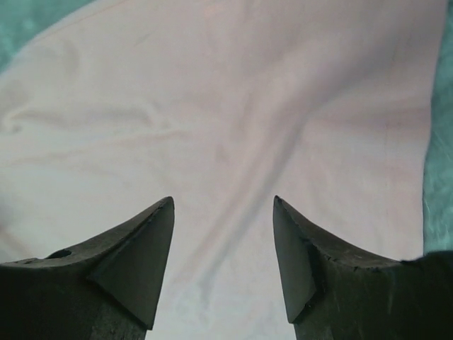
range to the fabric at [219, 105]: 21.9cm.
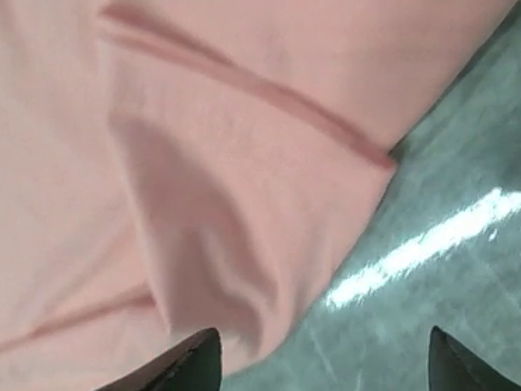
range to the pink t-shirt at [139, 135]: 23.1cm.
